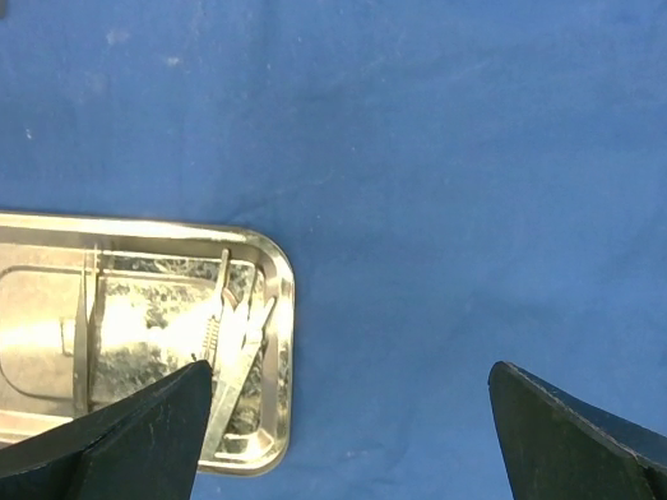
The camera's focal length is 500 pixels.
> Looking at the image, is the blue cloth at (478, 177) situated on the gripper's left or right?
right
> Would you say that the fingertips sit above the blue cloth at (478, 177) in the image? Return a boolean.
false
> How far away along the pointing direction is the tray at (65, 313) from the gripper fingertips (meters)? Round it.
roughly 0.13 meters
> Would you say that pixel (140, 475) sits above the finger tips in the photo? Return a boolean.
false
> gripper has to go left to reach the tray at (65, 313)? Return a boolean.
true
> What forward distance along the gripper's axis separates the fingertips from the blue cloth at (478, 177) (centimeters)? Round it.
roughly 16 centimeters
